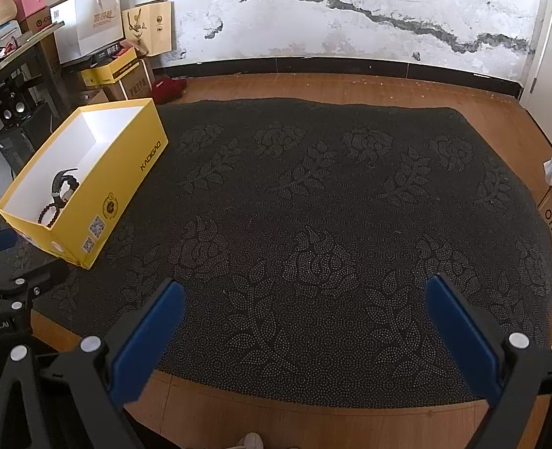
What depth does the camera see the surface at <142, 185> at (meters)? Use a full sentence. The surface at <142, 185> appears at a camera distance of 0.499 m.
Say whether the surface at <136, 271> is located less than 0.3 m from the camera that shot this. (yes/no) no
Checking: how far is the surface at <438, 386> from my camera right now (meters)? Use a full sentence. Along the camera's viewing axis, the surface at <438, 386> is 0.254 m out.
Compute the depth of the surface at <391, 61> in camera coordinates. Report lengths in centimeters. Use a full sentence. From the lens, the surface at <391, 61> is about 144.0 cm away.
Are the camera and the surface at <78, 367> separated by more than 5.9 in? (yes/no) no
